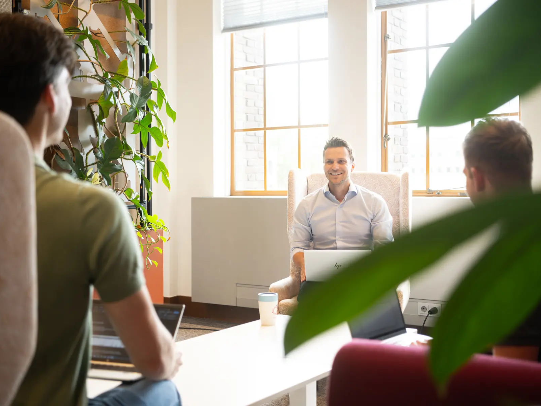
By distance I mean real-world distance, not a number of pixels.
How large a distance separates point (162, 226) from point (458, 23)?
2.67 meters

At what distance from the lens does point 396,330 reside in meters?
2.15

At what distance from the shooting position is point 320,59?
4.62 metres

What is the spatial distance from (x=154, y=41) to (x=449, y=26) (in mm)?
2610

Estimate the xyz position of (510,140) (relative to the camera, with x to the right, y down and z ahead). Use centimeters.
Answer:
(44, -12, 100)

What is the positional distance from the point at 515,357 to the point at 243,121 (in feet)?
13.7

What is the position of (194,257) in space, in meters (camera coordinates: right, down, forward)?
(-0.67, 0.49, 4.82)

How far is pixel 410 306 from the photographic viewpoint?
12.6 feet

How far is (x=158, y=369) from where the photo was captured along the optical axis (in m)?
1.07

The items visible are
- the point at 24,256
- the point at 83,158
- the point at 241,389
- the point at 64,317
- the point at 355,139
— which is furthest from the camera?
the point at 355,139

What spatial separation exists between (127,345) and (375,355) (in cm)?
46

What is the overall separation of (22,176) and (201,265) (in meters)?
4.07

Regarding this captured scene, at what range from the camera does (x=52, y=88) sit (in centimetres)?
103

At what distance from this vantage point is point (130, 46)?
3691 millimetres

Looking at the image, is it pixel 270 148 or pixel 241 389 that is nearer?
pixel 241 389

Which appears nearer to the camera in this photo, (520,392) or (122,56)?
(520,392)

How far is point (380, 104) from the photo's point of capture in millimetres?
4288

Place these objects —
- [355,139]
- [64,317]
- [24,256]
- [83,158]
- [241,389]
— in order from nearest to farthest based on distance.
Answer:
1. [24,256]
2. [64,317]
3. [241,389]
4. [83,158]
5. [355,139]

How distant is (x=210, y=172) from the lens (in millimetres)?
4873

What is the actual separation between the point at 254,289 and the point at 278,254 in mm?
360

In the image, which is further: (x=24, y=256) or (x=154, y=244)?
(x=154, y=244)

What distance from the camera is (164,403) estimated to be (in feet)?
3.95

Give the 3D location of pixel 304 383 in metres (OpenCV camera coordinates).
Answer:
(0.11, 0.56, 1.68)
